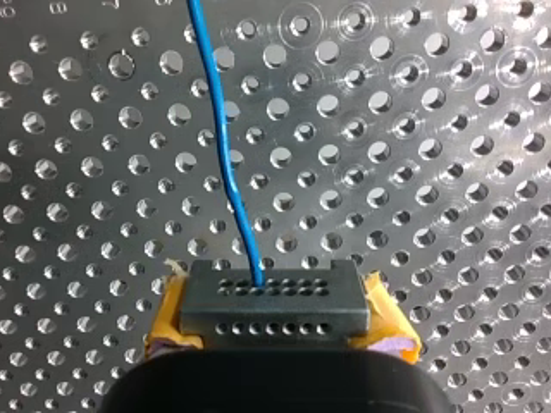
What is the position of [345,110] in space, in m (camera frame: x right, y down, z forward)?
(0.028, -0.038, 0.207)

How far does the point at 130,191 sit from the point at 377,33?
4.70 inches

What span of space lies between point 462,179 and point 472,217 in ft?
0.061

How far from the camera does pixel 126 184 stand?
0.728 ft

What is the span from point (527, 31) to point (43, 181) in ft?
0.658

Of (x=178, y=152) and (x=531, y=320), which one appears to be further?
(x=531, y=320)

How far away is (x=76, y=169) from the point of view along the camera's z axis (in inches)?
8.64

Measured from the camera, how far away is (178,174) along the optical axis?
219mm

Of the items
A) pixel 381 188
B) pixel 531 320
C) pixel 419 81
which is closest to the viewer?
pixel 419 81

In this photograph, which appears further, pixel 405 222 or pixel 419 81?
pixel 405 222

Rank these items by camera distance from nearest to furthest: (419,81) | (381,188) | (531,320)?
1. (419,81)
2. (381,188)
3. (531,320)

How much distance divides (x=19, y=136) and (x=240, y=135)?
92 mm

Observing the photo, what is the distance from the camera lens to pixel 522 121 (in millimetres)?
207

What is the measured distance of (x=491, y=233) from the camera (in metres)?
0.227

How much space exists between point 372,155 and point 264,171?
46 millimetres

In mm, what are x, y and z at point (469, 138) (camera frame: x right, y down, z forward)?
(77, -27, 210)

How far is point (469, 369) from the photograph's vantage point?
256 millimetres

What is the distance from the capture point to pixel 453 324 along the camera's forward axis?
0.246 meters

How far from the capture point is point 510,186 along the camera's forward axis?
0.218 meters

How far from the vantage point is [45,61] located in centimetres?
20.2

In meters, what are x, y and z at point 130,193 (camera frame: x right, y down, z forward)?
(-0.063, -0.006, 0.223)

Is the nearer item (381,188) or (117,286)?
(381,188)

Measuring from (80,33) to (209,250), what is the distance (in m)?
0.103
